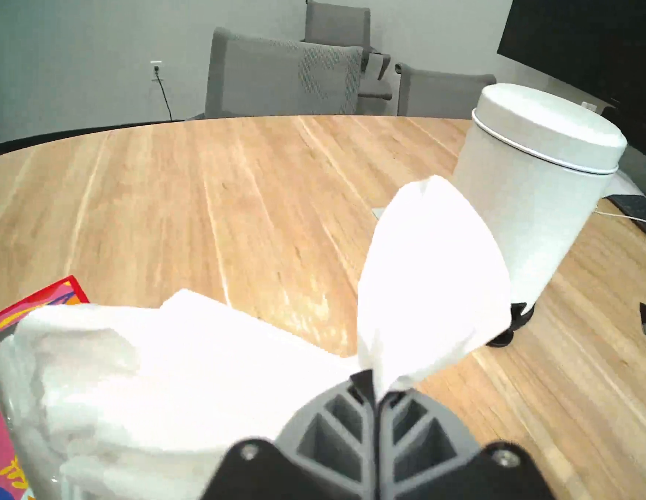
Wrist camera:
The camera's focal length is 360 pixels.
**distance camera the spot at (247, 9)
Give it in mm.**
2280 mm.

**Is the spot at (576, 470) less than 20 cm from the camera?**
No.

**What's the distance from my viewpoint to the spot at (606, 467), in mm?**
291 mm.

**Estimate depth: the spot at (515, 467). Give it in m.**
0.060 m.

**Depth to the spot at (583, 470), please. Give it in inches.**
11.4 in.

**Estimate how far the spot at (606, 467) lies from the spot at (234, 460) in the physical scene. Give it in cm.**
42.5 cm.

